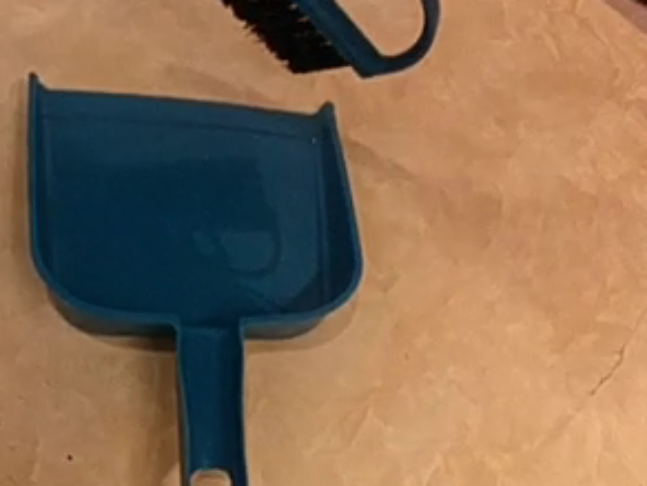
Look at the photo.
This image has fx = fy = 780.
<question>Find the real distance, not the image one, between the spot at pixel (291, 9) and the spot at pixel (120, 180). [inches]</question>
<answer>about 3.5 in</answer>
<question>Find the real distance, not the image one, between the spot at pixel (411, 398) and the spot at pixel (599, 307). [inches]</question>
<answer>about 4.3 in</answer>
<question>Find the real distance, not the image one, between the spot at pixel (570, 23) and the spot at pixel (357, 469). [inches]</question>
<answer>about 12.3 in</answer>
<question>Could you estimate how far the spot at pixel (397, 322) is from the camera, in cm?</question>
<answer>about 29.6 cm</answer>
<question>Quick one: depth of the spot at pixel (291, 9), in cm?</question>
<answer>about 26.0 cm</answer>
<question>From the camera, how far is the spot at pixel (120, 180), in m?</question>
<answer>about 0.285 m</answer>
